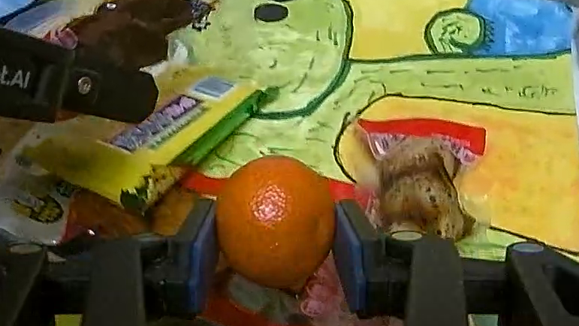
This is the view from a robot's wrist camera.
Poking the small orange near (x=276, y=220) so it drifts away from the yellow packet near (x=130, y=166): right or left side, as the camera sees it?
left
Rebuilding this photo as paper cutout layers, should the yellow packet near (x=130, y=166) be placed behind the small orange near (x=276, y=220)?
yes
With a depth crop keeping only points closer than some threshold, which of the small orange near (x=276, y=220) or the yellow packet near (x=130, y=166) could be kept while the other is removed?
the small orange
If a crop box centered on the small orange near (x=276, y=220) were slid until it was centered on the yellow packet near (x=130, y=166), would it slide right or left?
left
